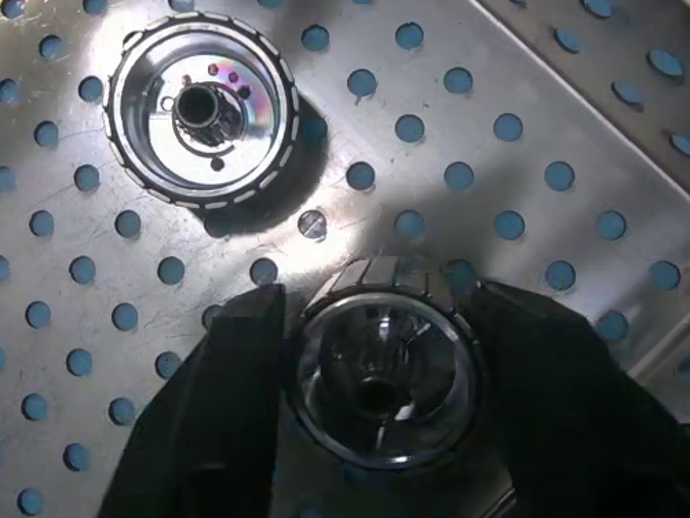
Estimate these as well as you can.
how far away is the surface at (185,73) from the camera in this shot
Give it in cm. Answer in a sentence. -> Measured from the camera, the surface at (185,73) is 10.5 centimeters away.
which one closer to camera, the surface at (375,3) or the surface at (631,46)? Answer in a sentence. -> In this photo, of the surface at (375,3) and the surface at (631,46), the one closer to the camera is the surface at (631,46).
Need depth of the surface at (546,245) from the camera. Give it in cm. Answer in a sentence. -> In this image, the depth of the surface at (546,245) is roughly 11.3 centimeters.
For this image, determine the depth of the surface at (33,116). Give it in cm. Answer in a sentence. -> The range from the camera to the surface at (33,116) is 12.2 centimeters.
